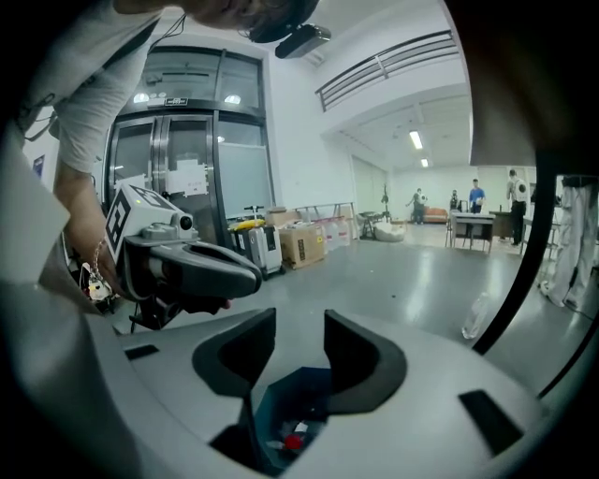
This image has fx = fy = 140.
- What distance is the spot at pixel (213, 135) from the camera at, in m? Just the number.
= 1.69
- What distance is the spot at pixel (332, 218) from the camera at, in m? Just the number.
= 2.35
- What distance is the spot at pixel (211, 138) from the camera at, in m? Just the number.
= 1.70
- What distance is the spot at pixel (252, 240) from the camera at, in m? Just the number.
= 1.47
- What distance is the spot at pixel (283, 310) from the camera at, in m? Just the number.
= 0.91
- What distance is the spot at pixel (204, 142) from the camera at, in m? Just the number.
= 1.65
